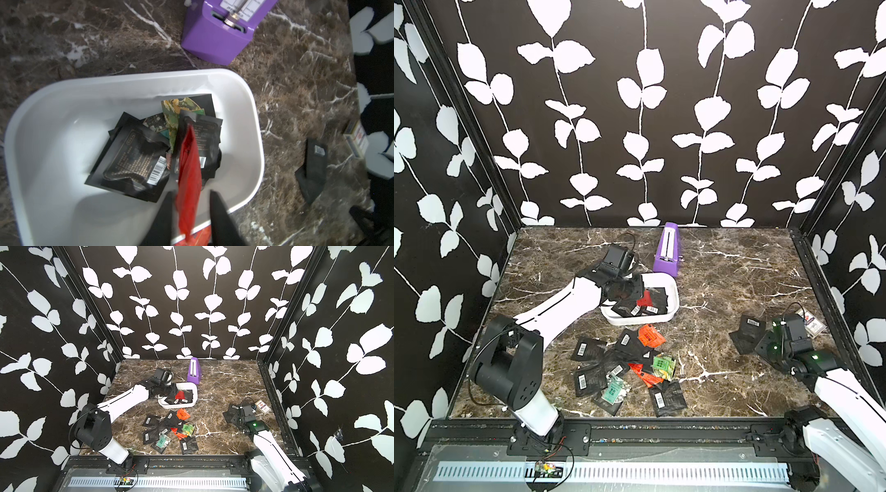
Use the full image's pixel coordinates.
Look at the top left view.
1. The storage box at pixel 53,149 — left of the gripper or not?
Yep
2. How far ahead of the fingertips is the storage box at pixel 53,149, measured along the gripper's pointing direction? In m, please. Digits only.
0.051
